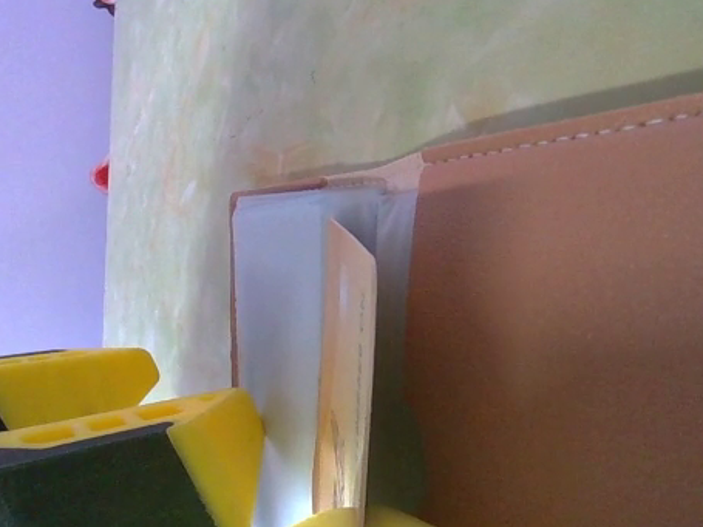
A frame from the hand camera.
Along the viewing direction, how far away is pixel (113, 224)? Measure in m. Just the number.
0.498
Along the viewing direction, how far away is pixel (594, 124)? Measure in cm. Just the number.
8.0
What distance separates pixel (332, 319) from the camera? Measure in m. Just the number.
0.129
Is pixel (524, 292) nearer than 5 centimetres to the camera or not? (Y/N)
N.
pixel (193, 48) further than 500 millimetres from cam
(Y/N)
N.
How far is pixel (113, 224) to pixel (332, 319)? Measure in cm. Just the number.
41.9
